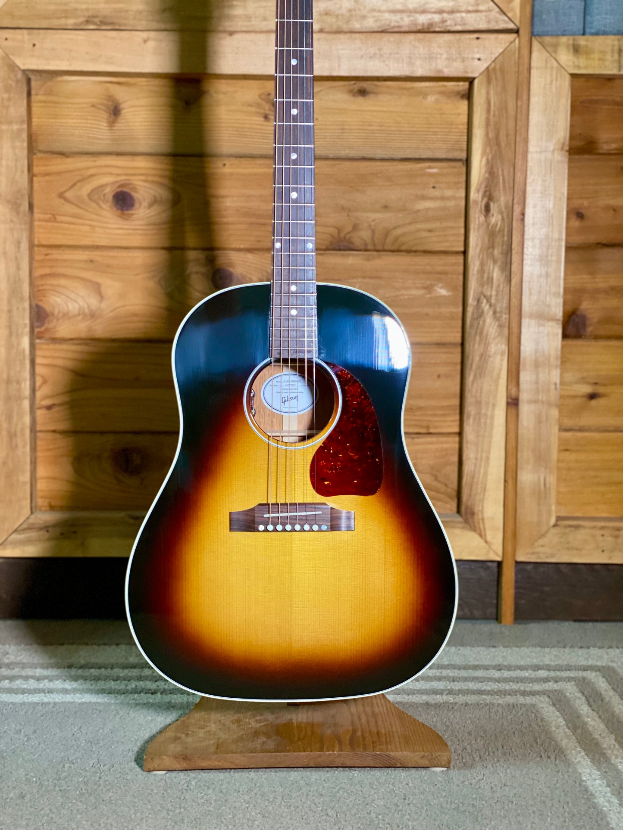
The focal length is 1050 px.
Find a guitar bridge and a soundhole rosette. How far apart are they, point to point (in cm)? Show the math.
Guitar bridge: at (291, 518), depth ≈ 127.6 cm
Soundhole rosette: at (292, 402), depth ≈ 131.1 cm
Difference in the image plane ≈ 14.2 cm
Depth difference = 131.1 - 127.6 = 3.5 cm
Distance = √(difference in the image plane² + depth difference²) = √(14.2² + 3.5²) = 14.6 cm
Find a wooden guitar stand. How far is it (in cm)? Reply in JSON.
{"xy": [297, 737], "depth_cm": 124.9}
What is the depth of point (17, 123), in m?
1.61
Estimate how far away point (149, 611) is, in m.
1.26
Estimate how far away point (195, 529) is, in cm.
127.0
